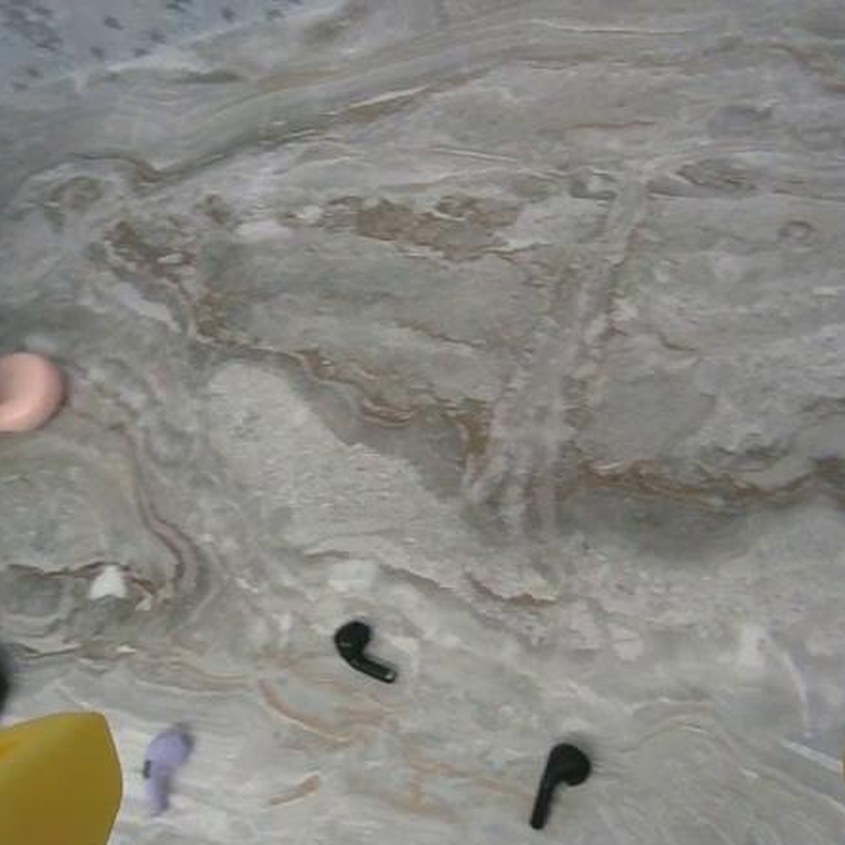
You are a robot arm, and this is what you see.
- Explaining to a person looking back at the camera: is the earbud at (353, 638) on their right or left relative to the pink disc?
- Left
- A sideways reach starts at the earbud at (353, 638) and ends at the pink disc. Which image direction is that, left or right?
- Left
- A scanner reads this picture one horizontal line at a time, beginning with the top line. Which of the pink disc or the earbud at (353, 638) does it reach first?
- The pink disc
